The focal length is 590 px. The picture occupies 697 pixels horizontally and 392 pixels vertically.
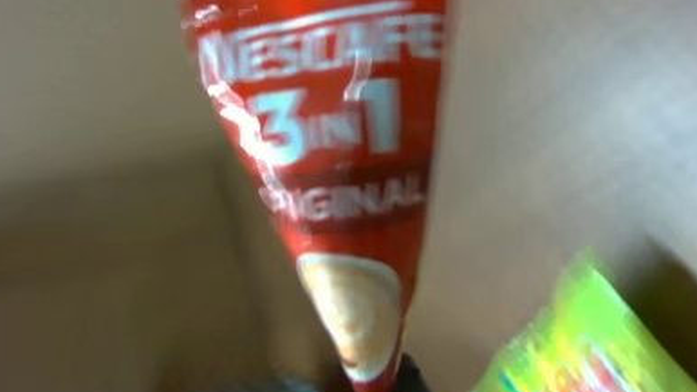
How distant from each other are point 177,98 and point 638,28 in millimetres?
566

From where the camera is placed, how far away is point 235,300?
858 mm

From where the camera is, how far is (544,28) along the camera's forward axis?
0.838 ft

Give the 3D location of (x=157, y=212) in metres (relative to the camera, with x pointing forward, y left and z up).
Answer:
(0.853, 0.270, -0.022)

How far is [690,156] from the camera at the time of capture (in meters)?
0.206

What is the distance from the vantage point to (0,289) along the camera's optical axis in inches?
30.06

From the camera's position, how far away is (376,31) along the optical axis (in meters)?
0.068

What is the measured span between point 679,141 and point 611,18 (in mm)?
55

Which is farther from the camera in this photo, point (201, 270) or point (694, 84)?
point (201, 270)

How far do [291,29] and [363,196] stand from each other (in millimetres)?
22

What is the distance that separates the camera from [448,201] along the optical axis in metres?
0.352

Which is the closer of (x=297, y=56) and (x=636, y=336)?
(x=297, y=56)

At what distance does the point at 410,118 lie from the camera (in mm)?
70

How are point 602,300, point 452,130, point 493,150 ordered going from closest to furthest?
point 602,300, point 493,150, point 452,130

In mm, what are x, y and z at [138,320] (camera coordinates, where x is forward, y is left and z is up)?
(809, 280, -166)

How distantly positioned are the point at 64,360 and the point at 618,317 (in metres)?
0.737

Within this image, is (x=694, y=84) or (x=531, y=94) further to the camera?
(x=531, y=94)

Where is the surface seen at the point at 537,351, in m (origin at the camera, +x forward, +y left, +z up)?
(0.262, -0.085, -0.069)

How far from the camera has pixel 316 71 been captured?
0.069 meters

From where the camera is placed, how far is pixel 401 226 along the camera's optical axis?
0.072 m

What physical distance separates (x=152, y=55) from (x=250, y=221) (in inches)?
10.29

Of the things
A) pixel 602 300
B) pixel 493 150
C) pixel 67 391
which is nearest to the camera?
pixel 602 300
